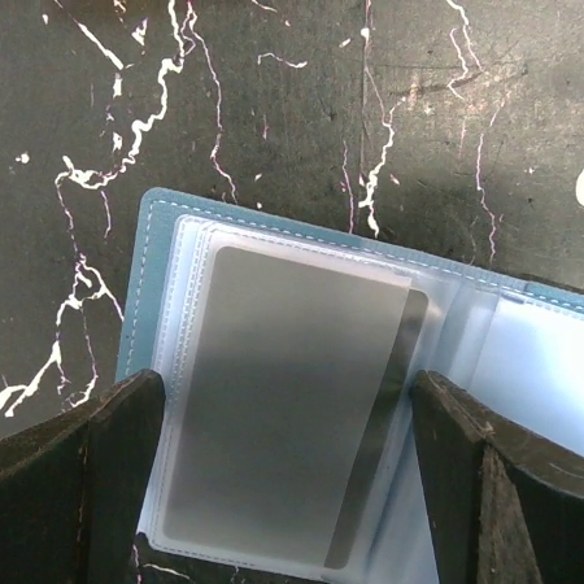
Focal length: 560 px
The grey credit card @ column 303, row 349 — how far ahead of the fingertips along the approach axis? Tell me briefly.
Approximately 0.3 inches.

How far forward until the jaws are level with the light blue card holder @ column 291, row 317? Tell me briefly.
Close to 0.6 inches.

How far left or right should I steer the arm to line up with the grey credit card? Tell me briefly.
Should be 0.2 inches right.

